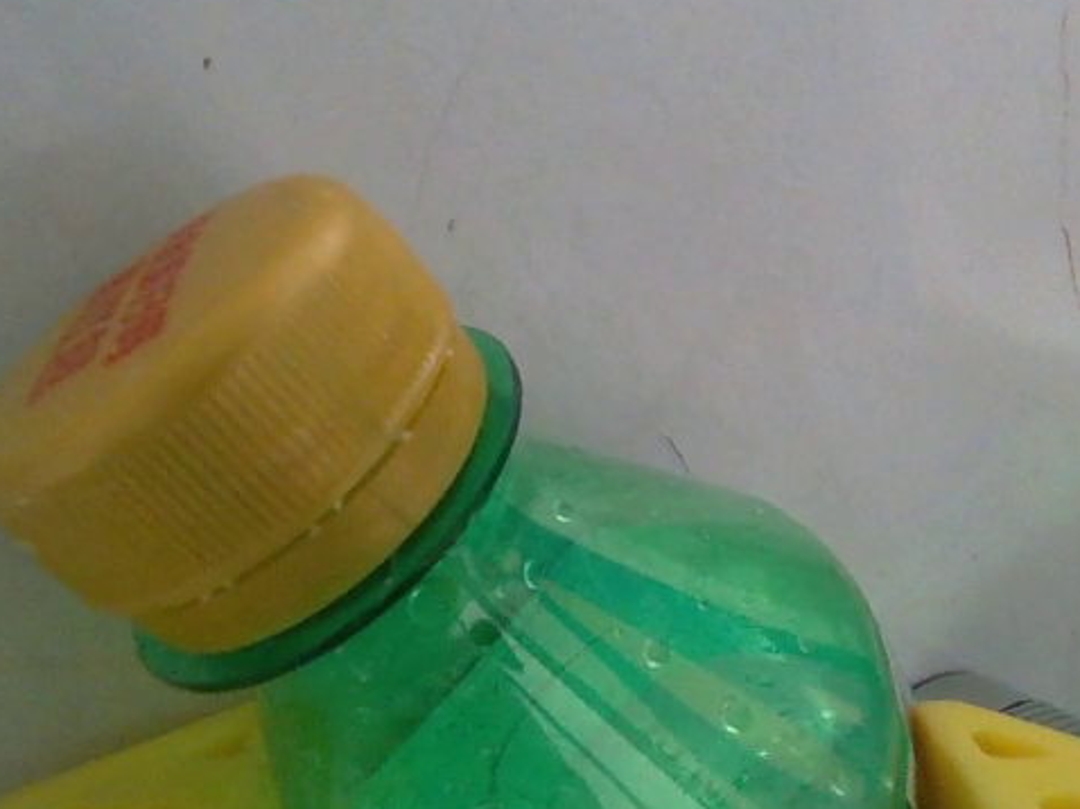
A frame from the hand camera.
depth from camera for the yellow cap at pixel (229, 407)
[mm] 54 millimeters
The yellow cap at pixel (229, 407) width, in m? 0.032 meters
